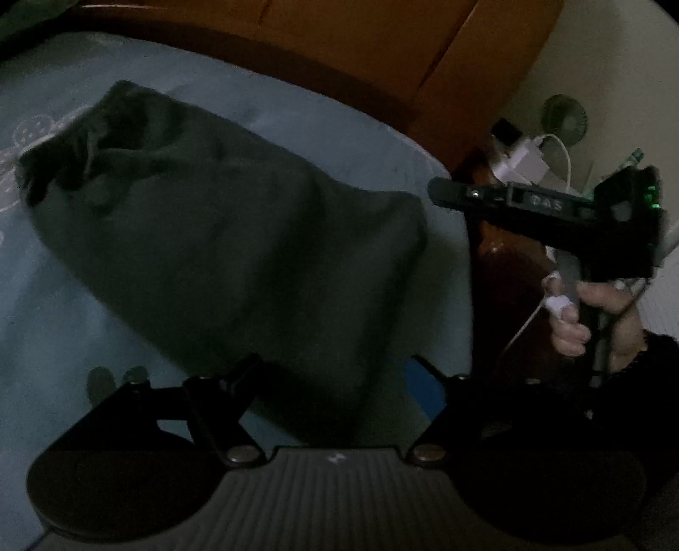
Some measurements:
Tell me the distance from the viewpoint to the point at x=581, y=300.
Around 19.2 centimeters.
I'd like the distance from the camera to the dark green garment @ x=238, y=254.
That's 17.7 centimeters.
Check: the bed @ x=64, y=297 nearer than 8 centimeters to camera? (yes/no)
no
Distance of the point at x=74, y=353 from the lens?
12.5 centimeters from the camera.
Give the depth of the point at x=542, y=85 relative to the camera.
That's 40.8 centimeters.
I'd like the distance from the camera to the point at x=326, y=325.
18.2 centimeters.
